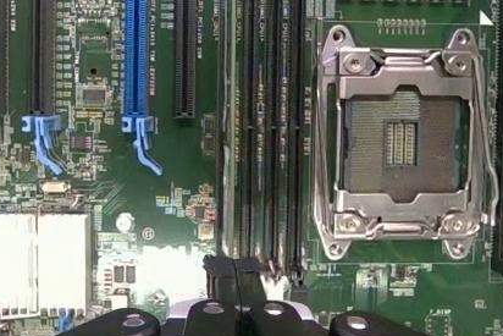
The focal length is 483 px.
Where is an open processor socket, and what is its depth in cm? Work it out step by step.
Location: (400, 136)
Opposite edges: (405, 238), (407, 50)
Apparent span = √((407 - 405)² + (238 - 50)²) = 188 px
Real span ≈ 8.3 cm
Distance = focal length × real span / apparent span = 483 × 8.3 / 188 = 21.3 cm
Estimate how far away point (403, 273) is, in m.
0.21
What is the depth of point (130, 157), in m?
0.21
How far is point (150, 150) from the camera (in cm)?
21.2
